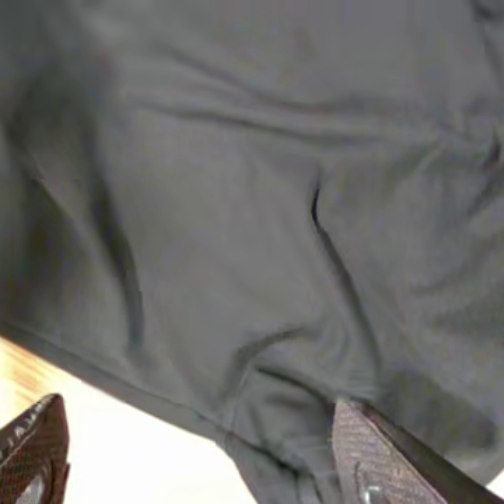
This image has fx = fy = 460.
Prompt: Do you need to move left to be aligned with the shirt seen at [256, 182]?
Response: No

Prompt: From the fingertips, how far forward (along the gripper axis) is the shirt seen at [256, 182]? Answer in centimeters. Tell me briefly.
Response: About 23.1 cm along the axis.

